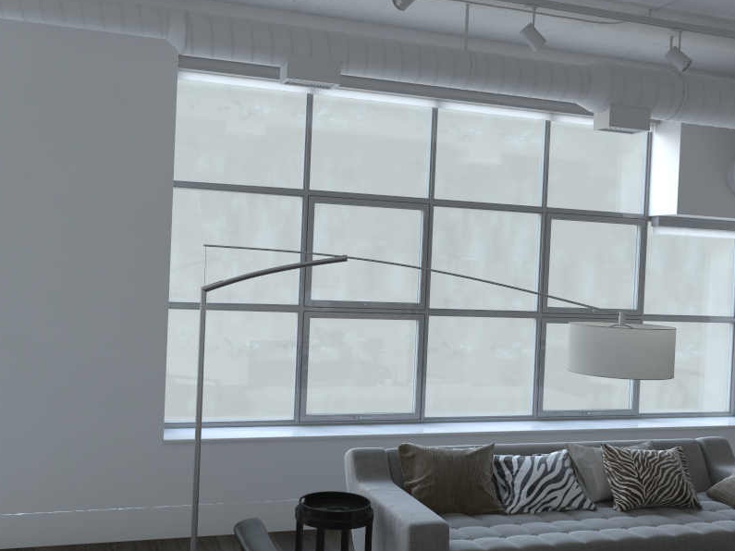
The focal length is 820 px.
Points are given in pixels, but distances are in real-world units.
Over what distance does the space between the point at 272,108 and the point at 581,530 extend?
58.1 feet

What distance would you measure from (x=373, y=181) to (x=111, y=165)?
58.3 ft

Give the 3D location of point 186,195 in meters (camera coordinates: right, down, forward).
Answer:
(-4.16, -1.84, 18.80)

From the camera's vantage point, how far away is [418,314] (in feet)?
18.8

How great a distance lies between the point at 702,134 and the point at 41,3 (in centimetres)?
460

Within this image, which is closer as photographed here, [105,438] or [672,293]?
[105,438]

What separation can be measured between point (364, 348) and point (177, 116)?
7496 millimetres

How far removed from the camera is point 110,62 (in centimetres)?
472

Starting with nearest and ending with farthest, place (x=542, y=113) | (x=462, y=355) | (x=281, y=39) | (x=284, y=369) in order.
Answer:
(x=281, y=39), (x=542, y=113), (x=284, y=369), (x=462, y=355)

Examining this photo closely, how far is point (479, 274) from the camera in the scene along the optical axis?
2398 cm

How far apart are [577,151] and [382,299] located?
8793 mm

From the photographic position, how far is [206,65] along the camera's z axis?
512 centimetres

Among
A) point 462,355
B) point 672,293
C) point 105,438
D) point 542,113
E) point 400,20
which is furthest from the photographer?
point 672,293

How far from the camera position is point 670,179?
6.13 m

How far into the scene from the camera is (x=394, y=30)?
5.29 metres

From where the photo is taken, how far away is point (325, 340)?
20611 mm

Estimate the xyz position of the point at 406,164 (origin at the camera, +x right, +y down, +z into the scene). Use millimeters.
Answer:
(1098, -3156, 23277)

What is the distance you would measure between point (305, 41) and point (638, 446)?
301cm

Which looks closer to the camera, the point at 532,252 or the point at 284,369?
the point at 284,369

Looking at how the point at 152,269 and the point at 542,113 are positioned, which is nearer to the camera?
the point at 152,269

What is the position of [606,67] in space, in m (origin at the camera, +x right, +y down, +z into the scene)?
(1.45, -1.25, 4.99)

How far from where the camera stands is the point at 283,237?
1997cm

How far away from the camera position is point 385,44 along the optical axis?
4531 mm
